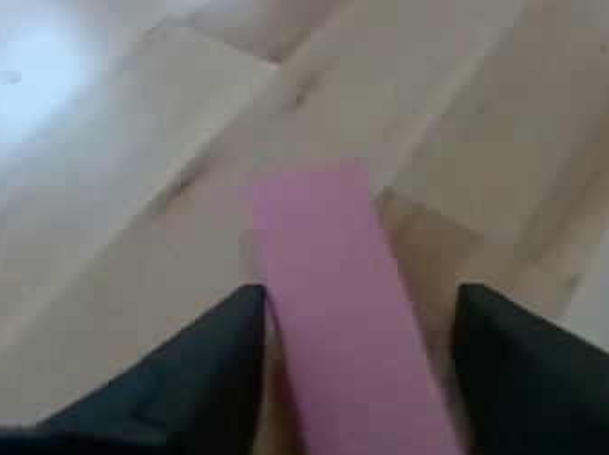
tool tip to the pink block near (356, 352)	0.02 meters.
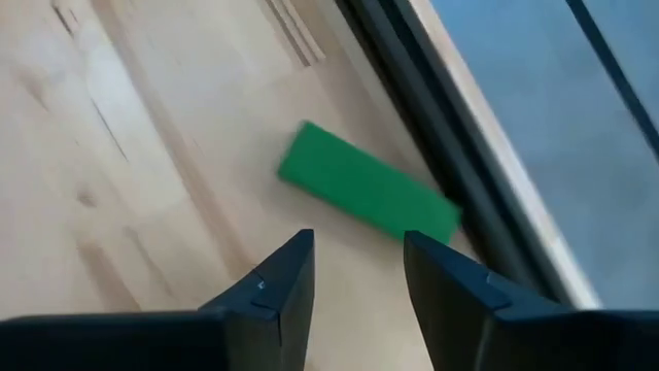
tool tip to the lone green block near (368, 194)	0.03 meters.
